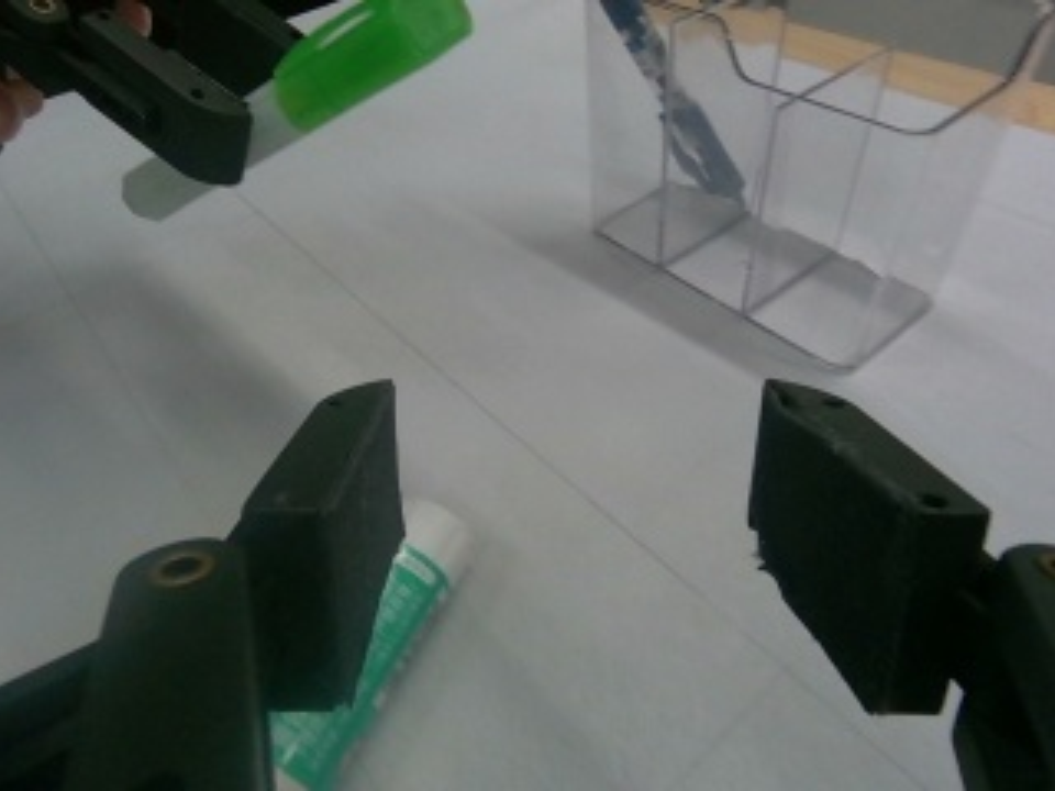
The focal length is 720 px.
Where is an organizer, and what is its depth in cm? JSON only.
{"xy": [799, 136], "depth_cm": 20.3}
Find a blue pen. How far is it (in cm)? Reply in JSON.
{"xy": [697, 146], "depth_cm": 23.7}
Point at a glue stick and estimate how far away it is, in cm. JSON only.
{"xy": [318, 736], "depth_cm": 15.3}
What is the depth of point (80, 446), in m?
0.25
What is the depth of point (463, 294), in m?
0.29
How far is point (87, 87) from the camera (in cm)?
15.9
